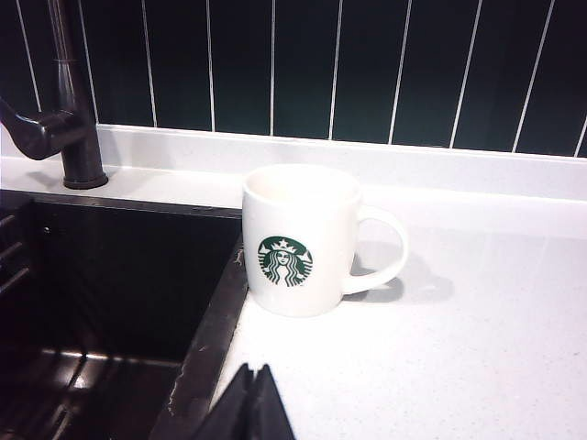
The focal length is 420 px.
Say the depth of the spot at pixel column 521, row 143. 525 millimetres
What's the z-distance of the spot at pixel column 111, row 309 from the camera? 492 millimetres
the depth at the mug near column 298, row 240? 273 millimetres
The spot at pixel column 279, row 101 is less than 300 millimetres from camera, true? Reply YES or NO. NO
